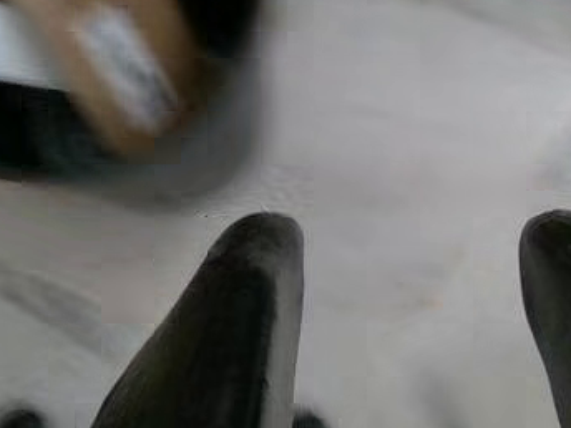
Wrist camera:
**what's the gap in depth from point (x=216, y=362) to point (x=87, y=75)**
0.498 m

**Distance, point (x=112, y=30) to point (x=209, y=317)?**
0.540 m

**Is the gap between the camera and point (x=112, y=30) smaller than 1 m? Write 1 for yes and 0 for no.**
1

